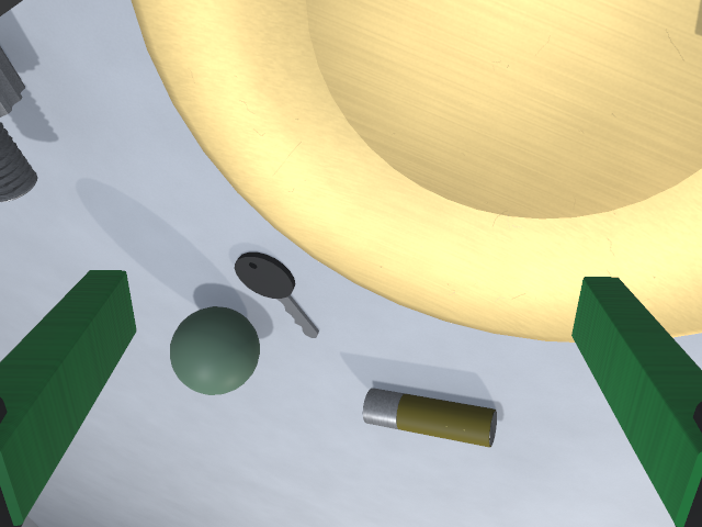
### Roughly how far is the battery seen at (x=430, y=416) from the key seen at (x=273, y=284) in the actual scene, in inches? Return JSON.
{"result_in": 3.9}

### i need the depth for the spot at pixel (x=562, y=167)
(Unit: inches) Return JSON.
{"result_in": 7.1}

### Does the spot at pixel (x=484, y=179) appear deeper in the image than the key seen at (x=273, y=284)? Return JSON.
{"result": false}

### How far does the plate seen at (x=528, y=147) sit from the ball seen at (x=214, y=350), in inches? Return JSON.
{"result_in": 6.8}

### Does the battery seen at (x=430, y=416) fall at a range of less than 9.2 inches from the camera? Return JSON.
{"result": false}

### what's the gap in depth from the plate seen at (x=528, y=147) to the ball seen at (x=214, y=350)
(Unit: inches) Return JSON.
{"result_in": 4.2}

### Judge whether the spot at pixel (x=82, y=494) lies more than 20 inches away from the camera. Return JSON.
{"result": true}

